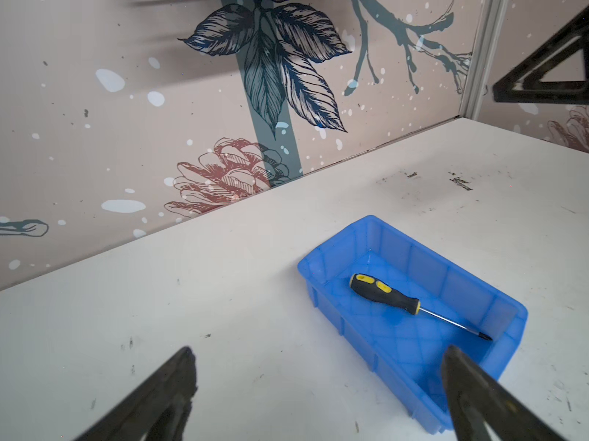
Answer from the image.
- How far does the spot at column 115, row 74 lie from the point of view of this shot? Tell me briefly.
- In this image, the depth of the spot at column 115, row 74 is roughly 16.2 inches.
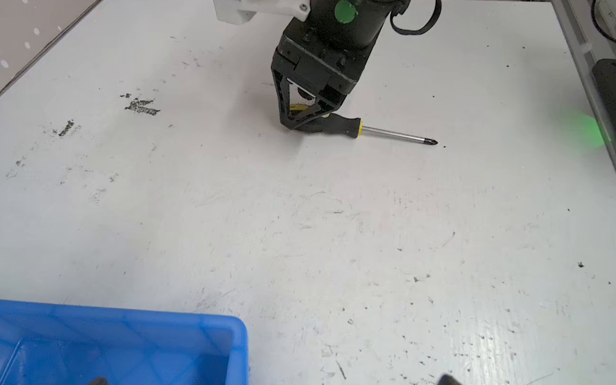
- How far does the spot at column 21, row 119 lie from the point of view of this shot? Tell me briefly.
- In this image, the depth of the spot at column 21, row 119 is roughly 14.6 inches.
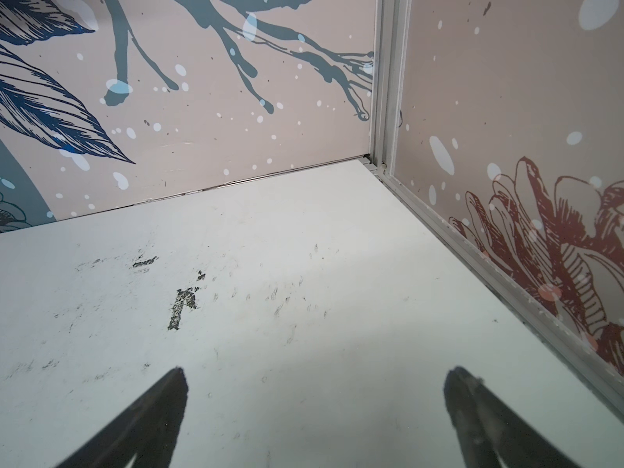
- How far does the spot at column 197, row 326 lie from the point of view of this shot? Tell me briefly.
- In this image, the depth of the spot at column 197, row 326 is roughly 9.5 inches.
